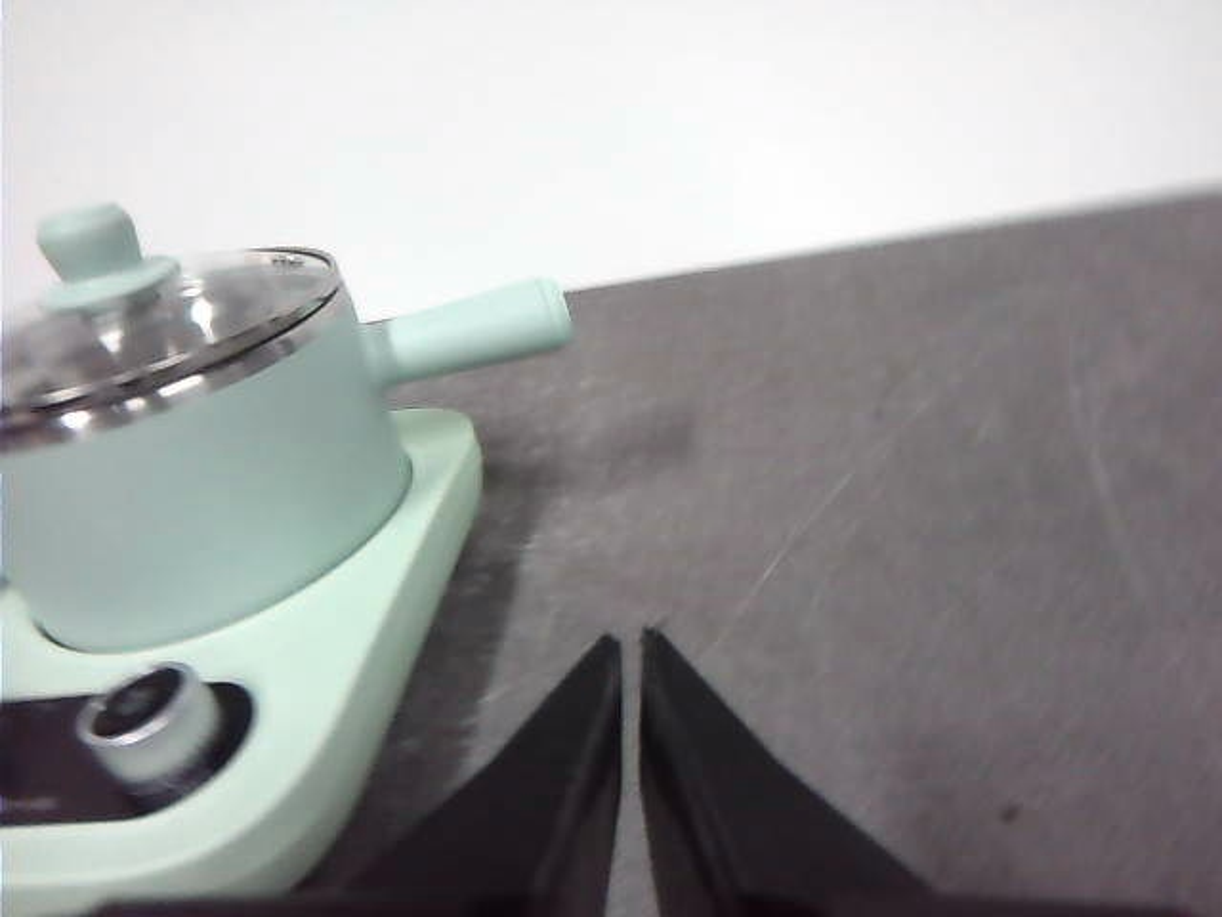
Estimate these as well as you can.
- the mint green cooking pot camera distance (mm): 277
